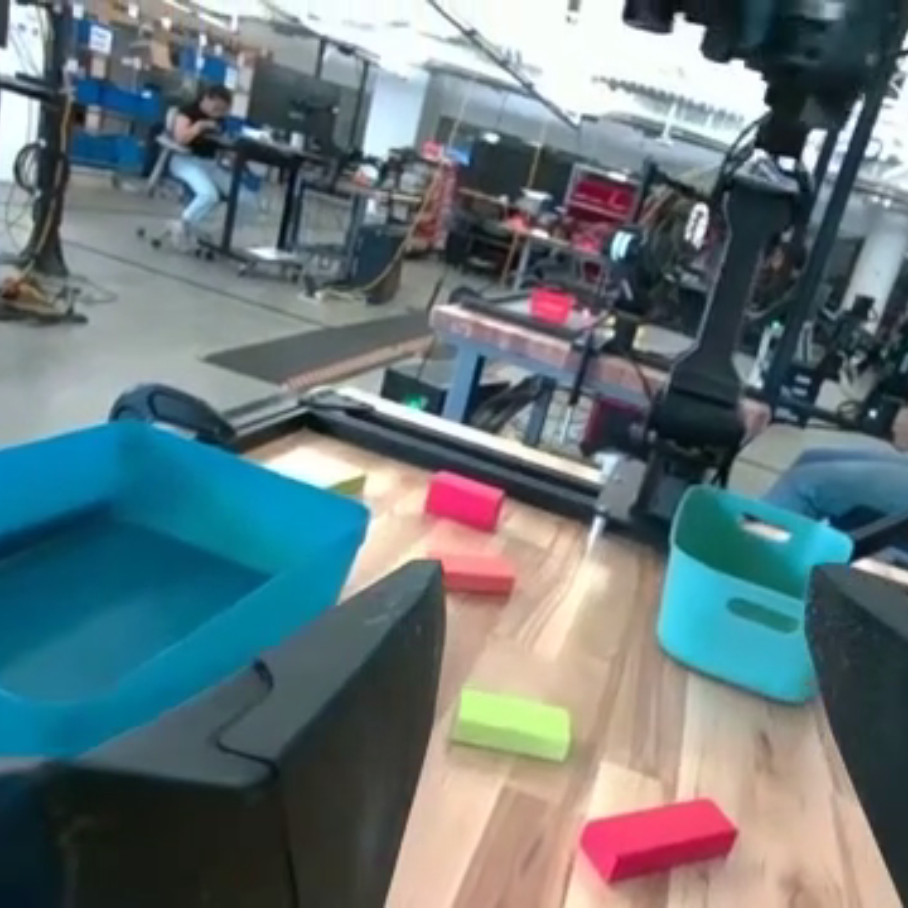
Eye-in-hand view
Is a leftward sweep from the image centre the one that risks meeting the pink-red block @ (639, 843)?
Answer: no
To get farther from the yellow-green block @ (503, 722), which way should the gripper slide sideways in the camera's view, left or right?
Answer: right
